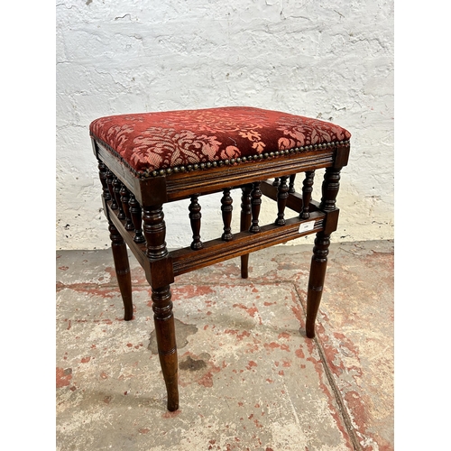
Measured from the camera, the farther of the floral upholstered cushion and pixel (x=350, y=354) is pixel (x=350, y=354).
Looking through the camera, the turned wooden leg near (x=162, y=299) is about ninety centimetres away.
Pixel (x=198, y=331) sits one hundred twenty-five centimetres from the camera.
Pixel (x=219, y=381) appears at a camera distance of one hundred nine centimetres.
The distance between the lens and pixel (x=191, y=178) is eighty-three centimetres.
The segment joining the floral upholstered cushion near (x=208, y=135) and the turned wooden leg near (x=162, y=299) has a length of thirty-one centimetres.
